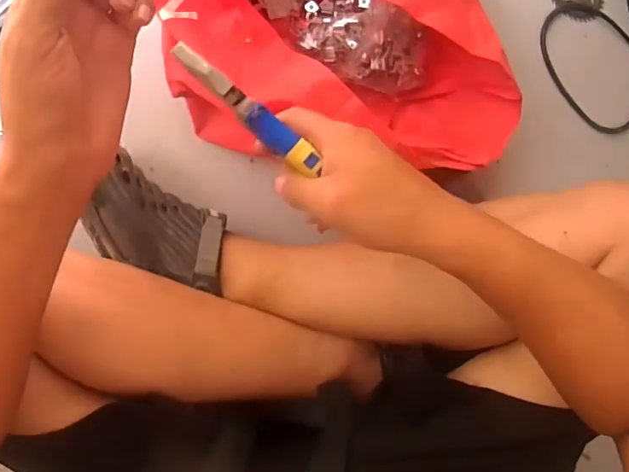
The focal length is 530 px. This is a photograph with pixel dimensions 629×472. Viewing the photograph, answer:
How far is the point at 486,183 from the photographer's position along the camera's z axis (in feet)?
1.848

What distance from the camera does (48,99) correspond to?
0.218 metres

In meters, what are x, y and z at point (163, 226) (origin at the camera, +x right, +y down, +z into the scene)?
(-0.137, -0.009, 0.463)

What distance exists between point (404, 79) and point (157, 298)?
1.068 ft

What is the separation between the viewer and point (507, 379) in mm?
417

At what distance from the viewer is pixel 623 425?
297mm

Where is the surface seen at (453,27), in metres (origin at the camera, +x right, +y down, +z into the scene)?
(0.141, -0.190, 0.459)

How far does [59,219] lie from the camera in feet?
0.856

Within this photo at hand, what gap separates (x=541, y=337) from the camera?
319mm

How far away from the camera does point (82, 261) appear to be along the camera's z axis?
0.397m

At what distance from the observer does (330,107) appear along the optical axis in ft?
1.318

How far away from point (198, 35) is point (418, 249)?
27.1 centimetres

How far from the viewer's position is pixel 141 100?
51.6 centimetres

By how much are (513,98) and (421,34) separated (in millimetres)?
113

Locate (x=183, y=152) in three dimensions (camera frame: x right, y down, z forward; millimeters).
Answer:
(-137, -88, 539)
